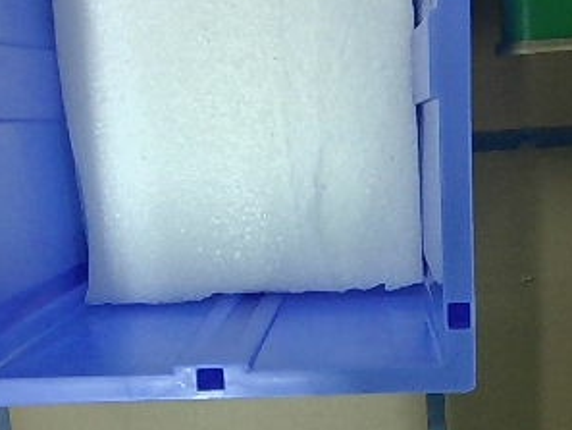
Q: camera to the point at <484, 33> distance pls
Report lengths in cm.
A: 44.0 cm.
Q: What's the spatial distance between the point at <484, 33> and the point at <343, 110> in cm?
A: 8.4 cm.
Q: What's the depth of the point at <559, 340> in this frame in cm?
A: 45.8 cm.
Q: What's the as-the-crow-flies distance from the point at <201, 80> to the point at <559, 340> in cm?
A: 22.5 cm.
